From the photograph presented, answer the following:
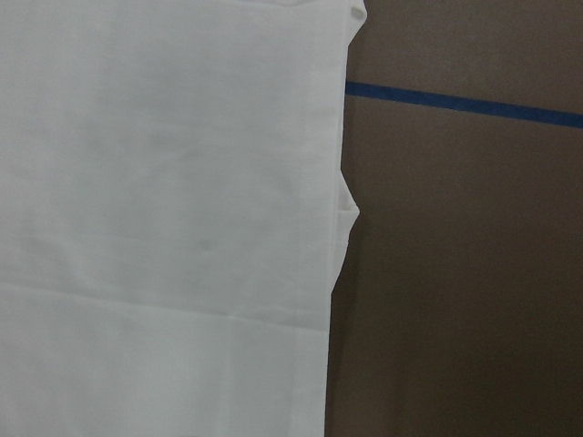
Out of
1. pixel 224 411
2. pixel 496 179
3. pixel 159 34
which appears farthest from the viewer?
pixel 159 34

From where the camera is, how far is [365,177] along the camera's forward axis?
0.288 meters

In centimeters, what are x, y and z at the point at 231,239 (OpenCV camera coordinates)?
(-4.0, 1.5, 27.9)

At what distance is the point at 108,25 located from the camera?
310 mm

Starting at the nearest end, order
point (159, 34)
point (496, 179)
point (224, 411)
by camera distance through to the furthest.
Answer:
point (224, 411), point (496, 179), point (159, 34)

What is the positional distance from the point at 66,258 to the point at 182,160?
0.101m

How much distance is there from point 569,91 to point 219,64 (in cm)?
24.7

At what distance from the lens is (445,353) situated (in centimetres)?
26.7

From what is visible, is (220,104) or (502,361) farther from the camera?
(220,104)

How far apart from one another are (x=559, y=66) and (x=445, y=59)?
8.0 cm

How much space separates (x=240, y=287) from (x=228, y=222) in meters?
0.044

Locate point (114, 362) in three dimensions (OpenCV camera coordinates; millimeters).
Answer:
(-114, 93, 268)

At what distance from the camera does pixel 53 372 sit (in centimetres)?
26.7

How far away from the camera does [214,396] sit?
0.263 meters

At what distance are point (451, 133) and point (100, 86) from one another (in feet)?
0.822

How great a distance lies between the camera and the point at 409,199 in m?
0.284

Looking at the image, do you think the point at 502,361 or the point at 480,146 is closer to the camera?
the point at 502,361

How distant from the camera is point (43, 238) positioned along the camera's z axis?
285mm

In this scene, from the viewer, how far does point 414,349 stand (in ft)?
0.879

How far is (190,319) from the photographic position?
0.272 m

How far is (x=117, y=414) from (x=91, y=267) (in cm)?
9.5

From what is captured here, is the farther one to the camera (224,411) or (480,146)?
(480,146)

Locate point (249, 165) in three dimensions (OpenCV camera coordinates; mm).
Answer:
(-30, -36, 288)
